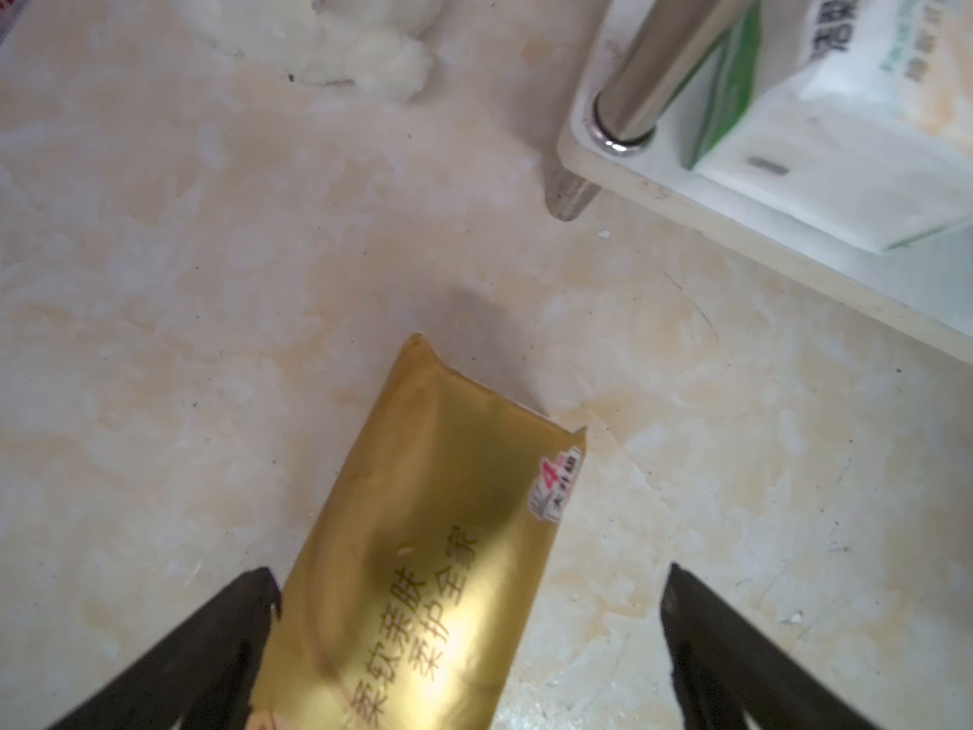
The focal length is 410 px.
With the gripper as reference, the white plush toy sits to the left.
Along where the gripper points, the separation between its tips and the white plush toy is 14.9 centimetres.
